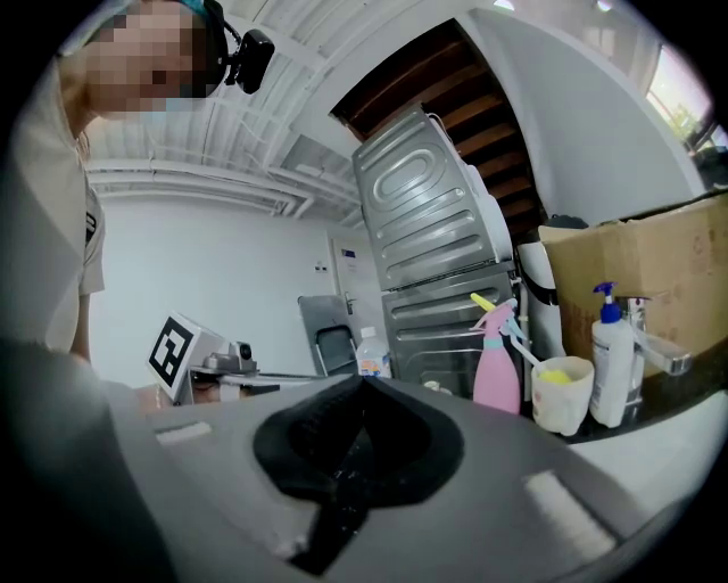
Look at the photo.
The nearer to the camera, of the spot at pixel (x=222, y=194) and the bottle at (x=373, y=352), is the bottle at (x=373, y=352).
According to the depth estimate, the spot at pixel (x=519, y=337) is 23.5 cm from the camera.
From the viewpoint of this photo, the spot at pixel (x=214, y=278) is 135.8 cm away.
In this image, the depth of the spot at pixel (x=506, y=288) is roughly 43.8 cm.
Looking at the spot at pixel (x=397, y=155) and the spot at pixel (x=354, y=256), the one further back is the spot at pixel (x=354, y=256).
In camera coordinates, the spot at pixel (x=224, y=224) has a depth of 151.1 cm.
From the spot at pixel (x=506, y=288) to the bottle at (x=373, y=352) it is 44.9 cm.
